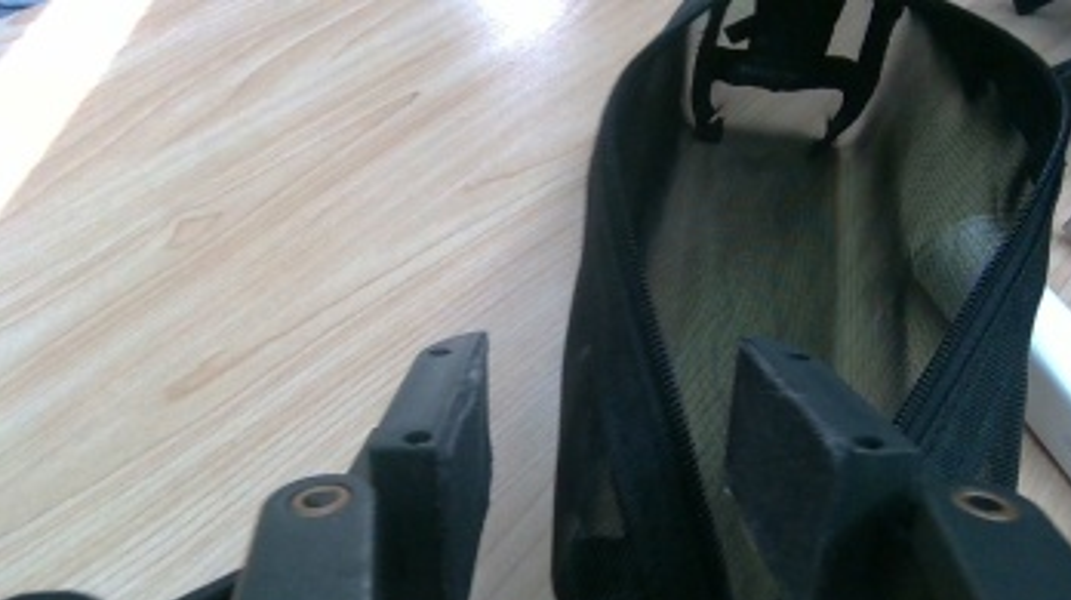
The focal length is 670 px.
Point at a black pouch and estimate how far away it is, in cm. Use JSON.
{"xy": [835, 238], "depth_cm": 22.0}
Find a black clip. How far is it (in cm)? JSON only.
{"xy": [783, 63], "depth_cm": 22.3}
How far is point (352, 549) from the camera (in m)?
0.065
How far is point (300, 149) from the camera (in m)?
0.254
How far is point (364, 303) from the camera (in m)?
0.212
